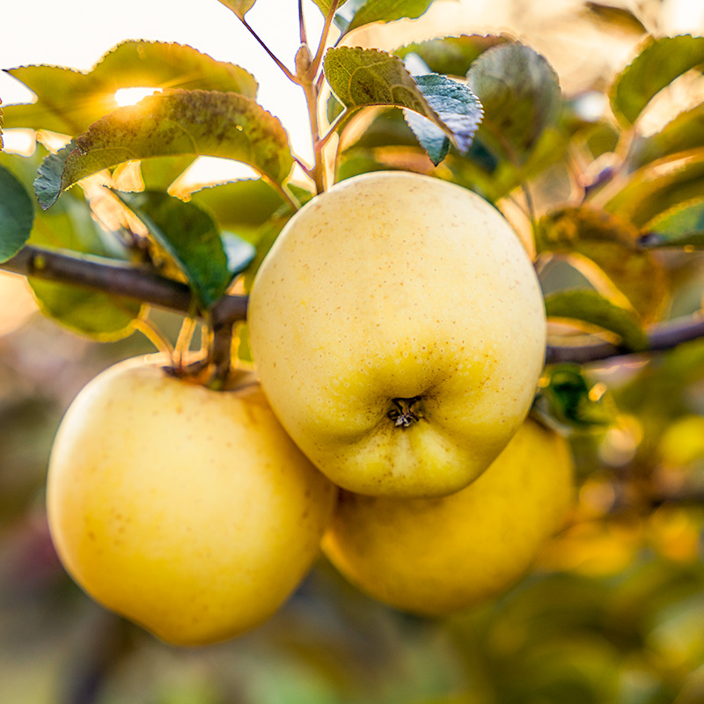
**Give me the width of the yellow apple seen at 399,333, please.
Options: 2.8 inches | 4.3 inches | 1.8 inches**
2.8 inches

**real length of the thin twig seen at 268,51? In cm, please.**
2.2 centimeters

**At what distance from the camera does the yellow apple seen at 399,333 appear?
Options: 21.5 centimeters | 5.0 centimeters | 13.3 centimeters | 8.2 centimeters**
21.5 centimeters

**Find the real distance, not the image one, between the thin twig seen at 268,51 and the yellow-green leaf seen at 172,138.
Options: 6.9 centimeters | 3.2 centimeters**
3.2 centimeters

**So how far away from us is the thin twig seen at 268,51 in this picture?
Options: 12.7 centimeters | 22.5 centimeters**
22.5 centimeters

